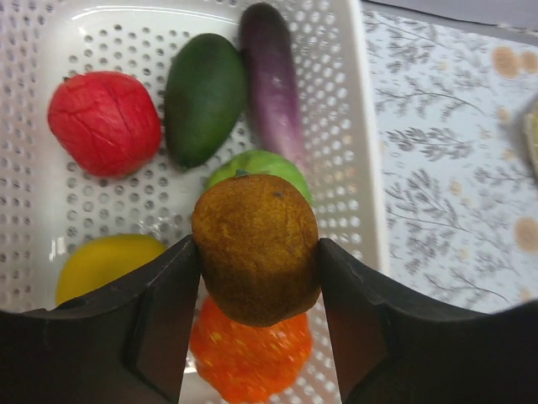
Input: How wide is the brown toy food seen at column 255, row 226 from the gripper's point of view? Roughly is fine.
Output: About 5 centimeters, judging by the image.
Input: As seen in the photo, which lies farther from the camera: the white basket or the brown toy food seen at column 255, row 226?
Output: The white basket lies farther out.
